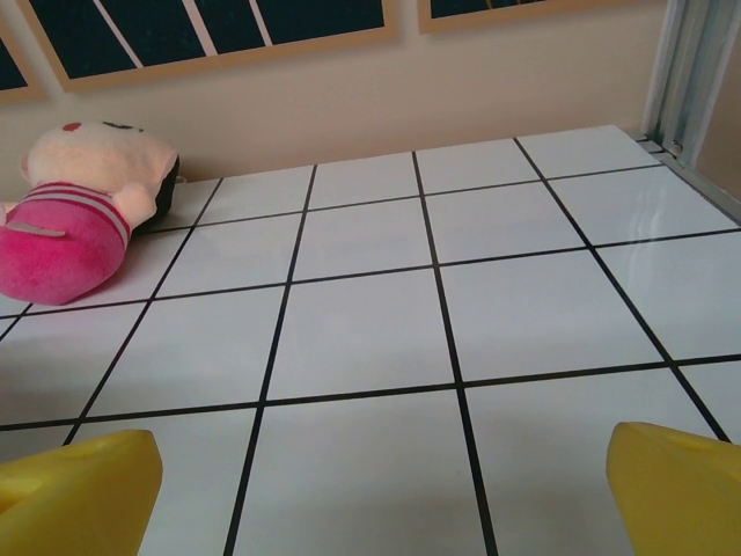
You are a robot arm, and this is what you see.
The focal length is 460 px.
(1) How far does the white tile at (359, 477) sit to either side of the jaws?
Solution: Left 0.007 m.
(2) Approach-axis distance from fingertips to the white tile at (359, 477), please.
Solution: Approx. 0.068 m.
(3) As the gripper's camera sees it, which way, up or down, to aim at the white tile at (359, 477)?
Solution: Down.
